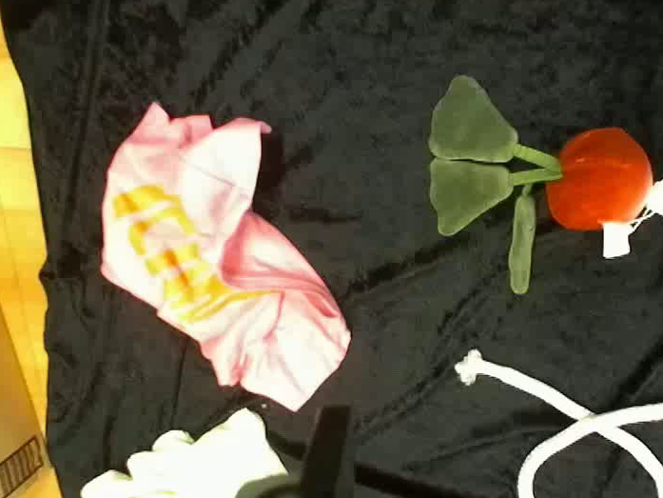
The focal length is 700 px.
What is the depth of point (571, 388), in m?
0.650
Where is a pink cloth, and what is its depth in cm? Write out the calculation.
Location: (198, 256)
Edges: (123, 143), (345, 349)
Apparent size = √((345 - 123)² + (349 - 143)²) = 303 px
Physical size ≈ 26.5 cm
Depth = focal length × physical size / apparent size = 700 × 26.5 / 303 = 61.2 cm
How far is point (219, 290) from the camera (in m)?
0.636
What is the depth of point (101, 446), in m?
0.757
